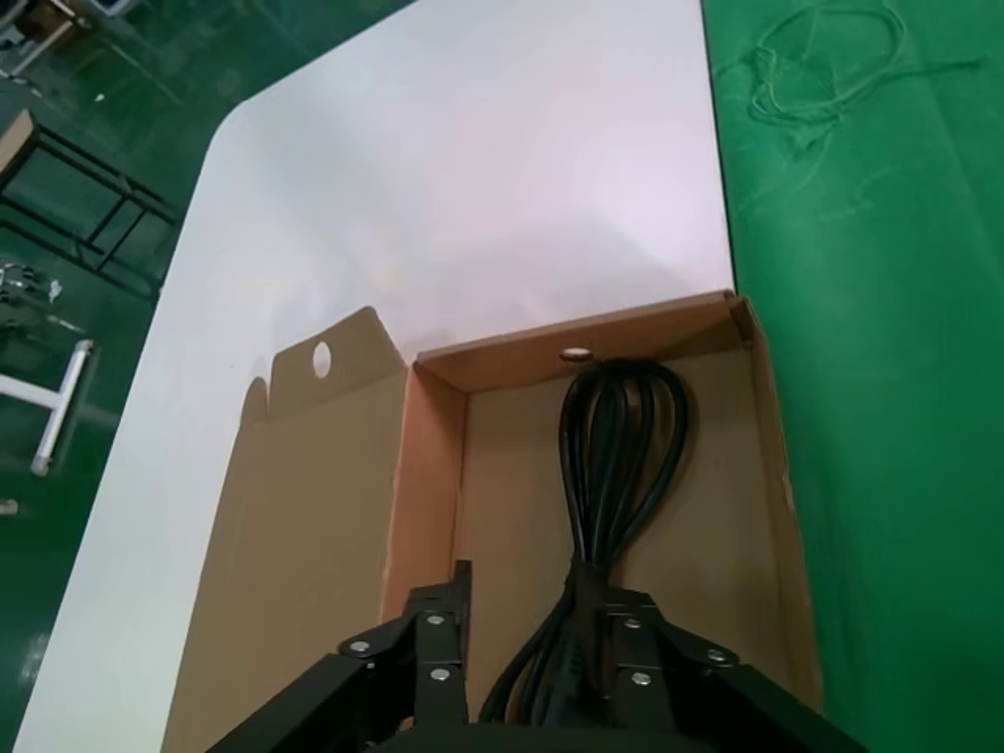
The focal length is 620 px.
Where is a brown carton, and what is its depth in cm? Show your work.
Pixel: (381, 471)
Endpoints: (466, 343), (490, 684)
Size in the image = √((490 − 466)² + (684 − 343)²) = 342 px
True size ≈ 16.6 cm
Distance from the camera = focal length × true size ÷ size in the image = 620 × 16.6 ÷ 342 = 30.1 cm
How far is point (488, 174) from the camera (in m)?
0.41
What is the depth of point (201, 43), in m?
3.00
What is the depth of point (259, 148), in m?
0.57
